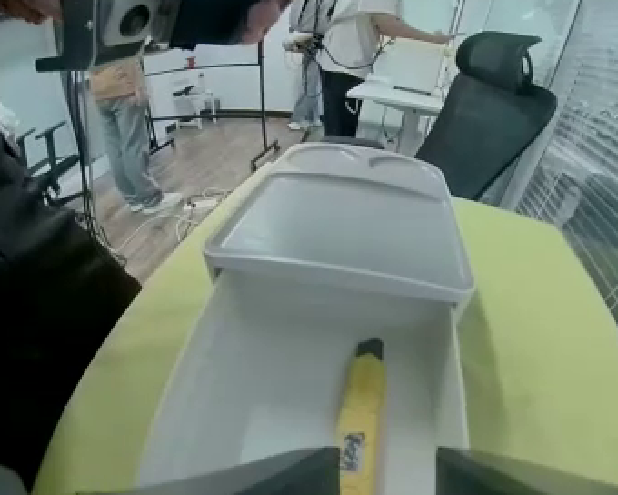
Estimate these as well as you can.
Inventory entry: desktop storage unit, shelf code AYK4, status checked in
Query: Depth of the yellow utility knife located at [355, 455] from the viewer? Round it.
Result: 5 inches.
Query: Is it the spot at [282, 73] or the spot at [529, 90] that's closer to the camera?
Result: The spot at [529, 90].
Query: Let me know whether the open white box located at [215, 383] is farther from the camera than 9 inches.
Result: No.
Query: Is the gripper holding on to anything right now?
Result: The gripper doesn't appear to be holding anything; its two dark tips are apart at the bottom of the view.
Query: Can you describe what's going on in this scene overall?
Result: A pale plastic container with its drawer pulled open sits on a yellow-green tabletop, and a yellow tool with a dark tip lies inside the drawer. Behind the table is a room with a wood-look floor, a black office chair, window blinds and a few people standing around. Dark gripper tips show at the bottom edge of the view.
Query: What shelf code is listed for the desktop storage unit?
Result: The shelf code is AYK4.
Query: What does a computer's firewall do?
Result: It filters network traffic to block unwanted connections.
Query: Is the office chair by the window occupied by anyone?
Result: No, nobody is sitting in that chair.
Query: Report the depth value at the point located at [335, 226]. Round it.
Result: 9 inches.
